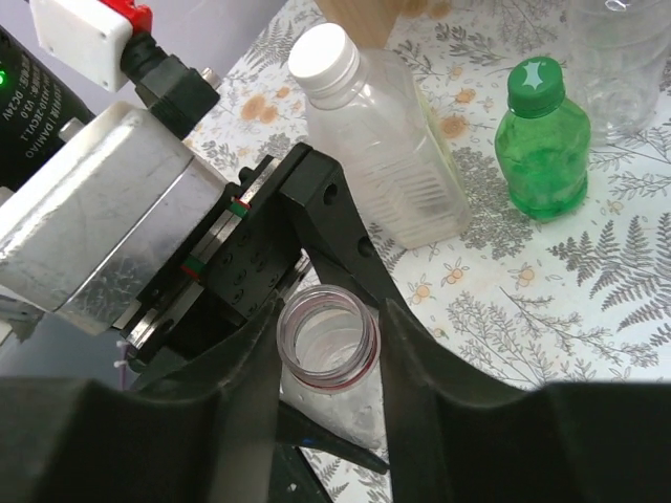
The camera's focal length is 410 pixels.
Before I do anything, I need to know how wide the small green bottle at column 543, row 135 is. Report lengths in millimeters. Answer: 61 millimeters.
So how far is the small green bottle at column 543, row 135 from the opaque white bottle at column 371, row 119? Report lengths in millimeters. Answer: 111 millimeters.
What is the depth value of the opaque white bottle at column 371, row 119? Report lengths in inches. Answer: 10 inches.
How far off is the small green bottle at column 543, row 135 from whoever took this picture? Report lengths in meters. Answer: 0.26 meters.
